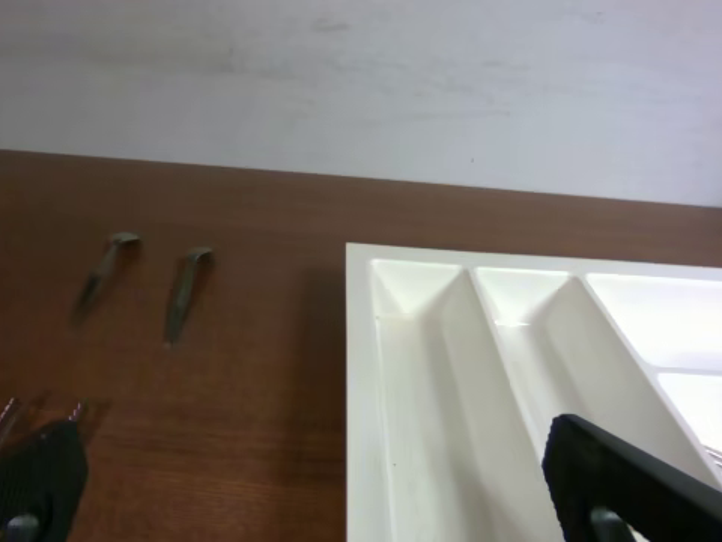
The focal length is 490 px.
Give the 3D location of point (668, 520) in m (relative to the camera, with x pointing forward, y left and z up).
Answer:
(0.068, -0.040, -0.033)

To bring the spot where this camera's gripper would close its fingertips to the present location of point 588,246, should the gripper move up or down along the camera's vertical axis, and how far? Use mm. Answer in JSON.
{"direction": "up", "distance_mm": 59}

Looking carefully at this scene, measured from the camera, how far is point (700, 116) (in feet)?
1.907

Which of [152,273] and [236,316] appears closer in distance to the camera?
[236,316]

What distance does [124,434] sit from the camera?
271 millimetres

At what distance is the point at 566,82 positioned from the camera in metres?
0.561

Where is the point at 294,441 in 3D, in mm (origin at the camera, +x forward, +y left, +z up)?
(282, 39, -100)

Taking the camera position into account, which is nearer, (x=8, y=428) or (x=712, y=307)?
(x=8, y=428)

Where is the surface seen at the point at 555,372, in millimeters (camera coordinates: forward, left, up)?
(355, -136, -71)

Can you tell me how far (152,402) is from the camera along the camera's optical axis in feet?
0.962

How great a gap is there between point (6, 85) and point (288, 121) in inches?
13.61

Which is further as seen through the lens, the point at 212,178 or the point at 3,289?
the point at 212,178

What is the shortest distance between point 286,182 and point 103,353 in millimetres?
321

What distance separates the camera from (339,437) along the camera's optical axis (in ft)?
0.947

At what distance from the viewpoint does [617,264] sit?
1.260ft

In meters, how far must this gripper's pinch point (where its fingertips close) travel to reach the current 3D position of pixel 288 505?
0.181

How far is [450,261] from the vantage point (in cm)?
36.3

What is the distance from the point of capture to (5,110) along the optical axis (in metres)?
0.569

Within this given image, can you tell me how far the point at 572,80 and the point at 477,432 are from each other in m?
0.438

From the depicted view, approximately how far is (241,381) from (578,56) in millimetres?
494

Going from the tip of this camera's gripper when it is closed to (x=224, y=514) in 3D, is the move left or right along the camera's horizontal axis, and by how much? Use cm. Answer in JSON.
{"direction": "left", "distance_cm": 6.0}

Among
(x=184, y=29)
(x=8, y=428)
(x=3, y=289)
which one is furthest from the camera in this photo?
(x=184, y=29)

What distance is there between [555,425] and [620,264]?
1.081 feet

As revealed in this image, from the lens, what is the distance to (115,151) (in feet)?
1.957

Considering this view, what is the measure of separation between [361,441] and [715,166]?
0.603 meters

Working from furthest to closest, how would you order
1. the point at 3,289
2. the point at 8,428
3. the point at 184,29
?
the point at 184,29, the point at 3,289, the point at 8,428

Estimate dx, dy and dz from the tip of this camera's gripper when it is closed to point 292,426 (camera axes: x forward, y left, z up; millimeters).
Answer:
(196, 32, -60)
